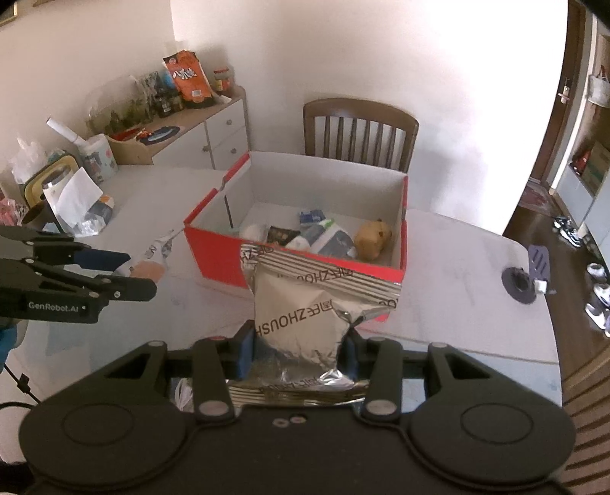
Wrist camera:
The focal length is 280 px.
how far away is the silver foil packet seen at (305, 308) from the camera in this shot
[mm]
128 millimeters

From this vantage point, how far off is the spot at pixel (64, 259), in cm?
18.7 centimeters

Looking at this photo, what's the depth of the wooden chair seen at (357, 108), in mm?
968 millimeters

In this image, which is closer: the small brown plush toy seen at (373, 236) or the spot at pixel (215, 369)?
The spot at pixel (215, 369)

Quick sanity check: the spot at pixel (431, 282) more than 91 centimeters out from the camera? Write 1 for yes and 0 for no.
0

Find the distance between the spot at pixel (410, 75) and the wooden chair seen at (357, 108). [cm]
25.5 centimeters

